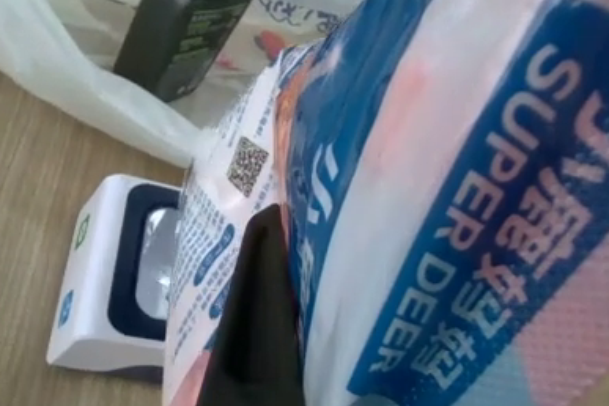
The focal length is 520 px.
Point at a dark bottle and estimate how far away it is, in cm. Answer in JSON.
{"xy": [192, 7], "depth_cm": 29.7}
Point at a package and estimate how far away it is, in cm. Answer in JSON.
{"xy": [507, 177], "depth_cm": 4.8}
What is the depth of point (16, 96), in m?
0.322
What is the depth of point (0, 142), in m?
0.302
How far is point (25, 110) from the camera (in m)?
0.321
